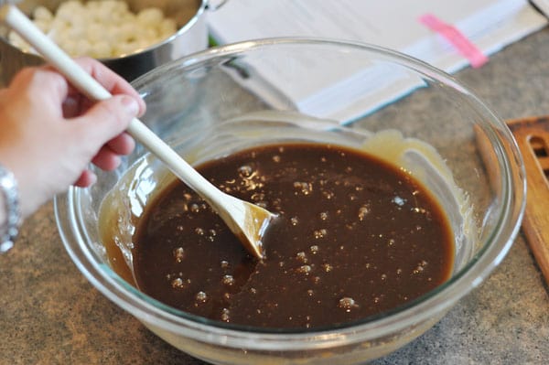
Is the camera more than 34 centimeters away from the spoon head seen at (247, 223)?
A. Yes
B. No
A.
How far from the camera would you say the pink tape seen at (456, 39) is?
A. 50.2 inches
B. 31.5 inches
B.
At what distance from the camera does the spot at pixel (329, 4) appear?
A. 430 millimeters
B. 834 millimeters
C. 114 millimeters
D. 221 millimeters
B.
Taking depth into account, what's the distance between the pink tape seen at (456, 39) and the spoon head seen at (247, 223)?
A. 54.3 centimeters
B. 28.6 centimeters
B.
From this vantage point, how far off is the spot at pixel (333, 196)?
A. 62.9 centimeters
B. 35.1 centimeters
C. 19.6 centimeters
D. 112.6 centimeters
A.
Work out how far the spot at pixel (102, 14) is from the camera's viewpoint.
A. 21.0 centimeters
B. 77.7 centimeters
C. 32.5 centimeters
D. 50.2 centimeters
B.
